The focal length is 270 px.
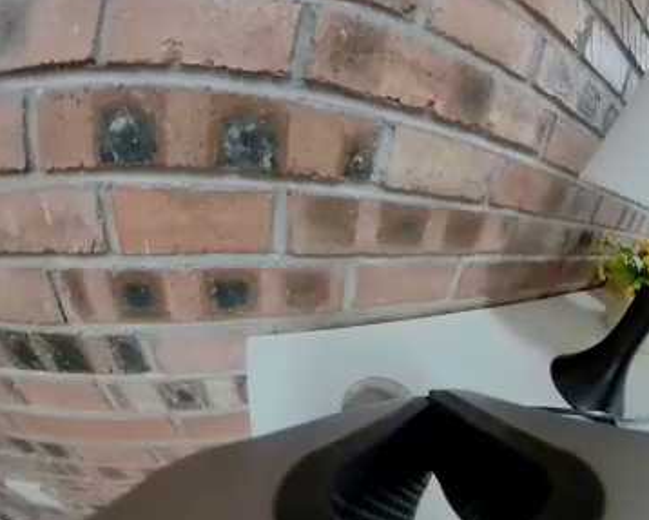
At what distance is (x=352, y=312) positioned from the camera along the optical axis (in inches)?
10.37

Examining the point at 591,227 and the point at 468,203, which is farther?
the point at 591,227

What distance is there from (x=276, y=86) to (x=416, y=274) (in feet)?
0.648

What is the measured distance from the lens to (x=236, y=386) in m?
0.280

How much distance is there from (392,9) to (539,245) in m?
0.314

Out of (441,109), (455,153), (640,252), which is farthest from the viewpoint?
(640,252)

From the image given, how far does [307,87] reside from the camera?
160 mm

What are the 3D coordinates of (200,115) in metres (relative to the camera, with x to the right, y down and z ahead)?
(-0.079, -0.084, 0.159)

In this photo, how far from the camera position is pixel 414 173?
0.659 ft

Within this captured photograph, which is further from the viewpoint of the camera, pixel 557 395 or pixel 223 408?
pixel 223 408

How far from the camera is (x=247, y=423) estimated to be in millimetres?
315

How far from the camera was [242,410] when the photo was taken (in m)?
0.301

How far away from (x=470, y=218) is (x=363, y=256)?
0.112m

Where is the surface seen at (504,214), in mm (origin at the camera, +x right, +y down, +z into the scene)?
(185, -50, 240)

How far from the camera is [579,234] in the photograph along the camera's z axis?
0.943 ft

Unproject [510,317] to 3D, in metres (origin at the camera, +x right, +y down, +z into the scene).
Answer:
(0.234, 0.079, 0.290)

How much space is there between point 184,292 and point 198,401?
138 mm

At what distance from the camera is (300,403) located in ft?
0.633

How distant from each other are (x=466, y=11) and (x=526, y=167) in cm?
16.0

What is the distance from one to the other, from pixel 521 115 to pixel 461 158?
7.7cm

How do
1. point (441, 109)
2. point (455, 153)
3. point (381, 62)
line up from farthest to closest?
point (455, 153) → point (441, 109) → point (381, 62)

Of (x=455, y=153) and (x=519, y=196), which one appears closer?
(x=455, y=153)

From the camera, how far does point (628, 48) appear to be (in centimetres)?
13.8
